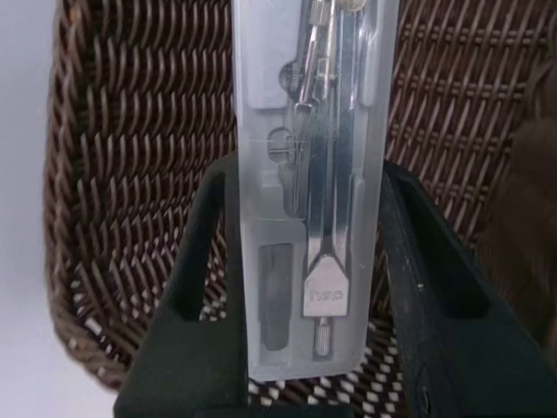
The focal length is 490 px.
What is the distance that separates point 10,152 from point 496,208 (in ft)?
0.796

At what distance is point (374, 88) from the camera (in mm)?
134

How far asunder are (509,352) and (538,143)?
89 millimetres

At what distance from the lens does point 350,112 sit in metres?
0.135

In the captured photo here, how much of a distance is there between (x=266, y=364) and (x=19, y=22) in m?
0.216

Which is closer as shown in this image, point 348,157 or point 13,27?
point 348,157

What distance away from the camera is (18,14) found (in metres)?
0.245

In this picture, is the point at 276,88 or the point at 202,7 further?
the point at 202,7

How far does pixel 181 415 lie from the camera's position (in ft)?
0.281

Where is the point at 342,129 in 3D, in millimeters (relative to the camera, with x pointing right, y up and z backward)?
(18, 23, -136)

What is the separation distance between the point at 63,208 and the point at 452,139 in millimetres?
161

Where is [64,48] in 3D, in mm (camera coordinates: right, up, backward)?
(-79, 59, -174)

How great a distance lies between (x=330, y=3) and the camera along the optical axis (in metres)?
0.124

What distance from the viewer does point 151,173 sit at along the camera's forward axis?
0.219m

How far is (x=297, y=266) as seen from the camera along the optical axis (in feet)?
0.489

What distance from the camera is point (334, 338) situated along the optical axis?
0.523 feet

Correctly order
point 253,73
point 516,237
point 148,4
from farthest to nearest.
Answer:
point 148,4 → point 516,237 → point 253,73
